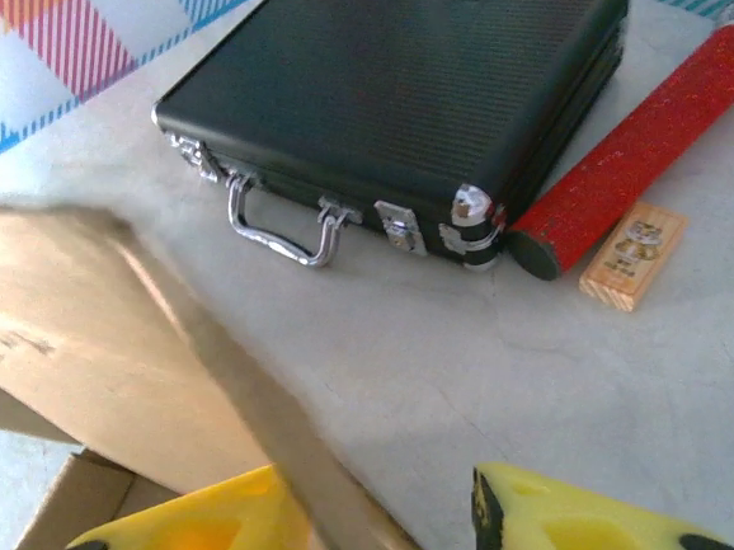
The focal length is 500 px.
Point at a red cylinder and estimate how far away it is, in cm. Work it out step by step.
Location: (643, 146)
Endpoints: (633, 110), (679, 157)
Span in pixels = √((679 - 633)² + (157 - 110)²) = 66 px
Actual span ≈ 3.7 cm
Depth = focal length × actual span / span in pixels = 500 × 3.7 / 66 = 28.0 cm
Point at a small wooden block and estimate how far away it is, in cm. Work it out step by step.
Location: (633, 254)
Endpoints: (608, 238), (658, 271)
Span in pixels = √((658 - 608)² + (271 - 238)²) = 60 px
Actual span ≈ 3.0 cm
Depth = focal length × actual span / span in pixels = 500 × 3.0 / 60 = 25.0 cm
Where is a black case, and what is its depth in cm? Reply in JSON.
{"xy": [401, 97], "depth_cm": 30.4}
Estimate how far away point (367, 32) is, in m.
0.354
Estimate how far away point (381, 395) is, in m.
0.277
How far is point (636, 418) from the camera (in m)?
0.233
